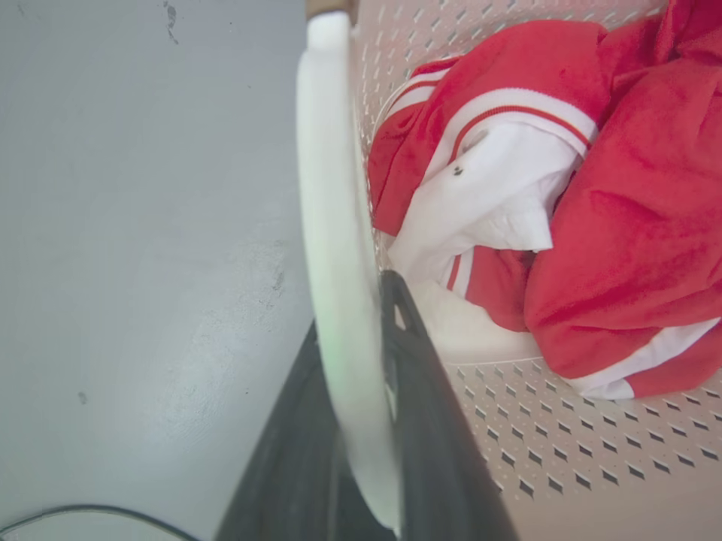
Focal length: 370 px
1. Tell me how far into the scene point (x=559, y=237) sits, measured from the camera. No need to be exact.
201 millimeters from the camera.
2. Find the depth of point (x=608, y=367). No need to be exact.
Somewhere near 225 millimeters.
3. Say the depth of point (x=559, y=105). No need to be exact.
About 194 millimeters.
